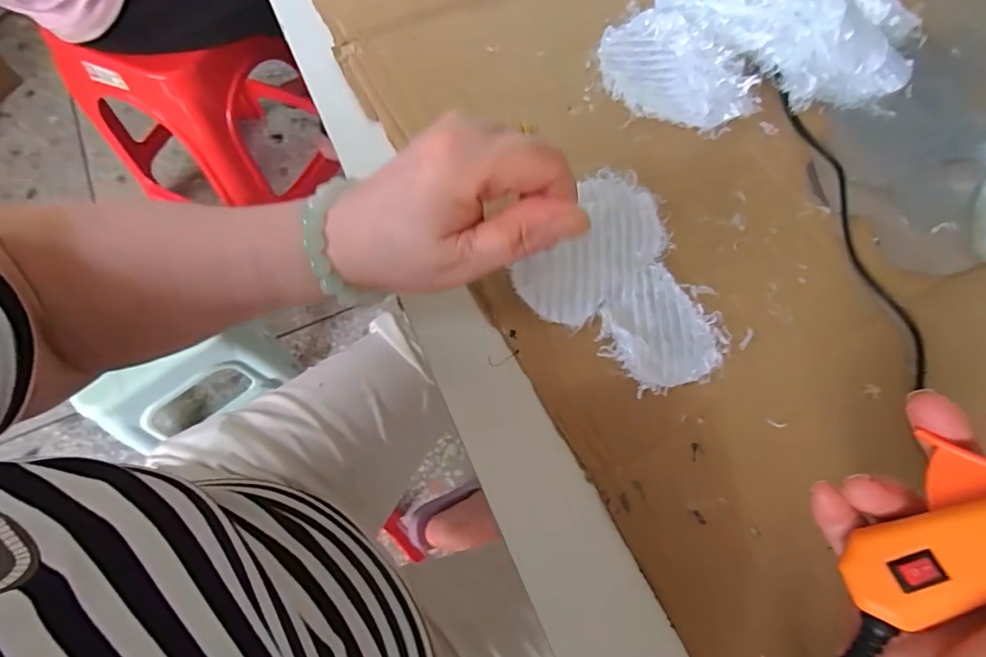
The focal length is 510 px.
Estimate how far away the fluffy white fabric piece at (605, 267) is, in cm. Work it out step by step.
Edges: (560, 242), (718, 369)
Actual size ~ 11.6 cm
Size in pixels = sqrt((718 - 560)**2 + (369 - 242)**2) = 203 px
Distance = focal length * actual size / size in pixels = 510 * 11.6 / 203 = 29.1 cm
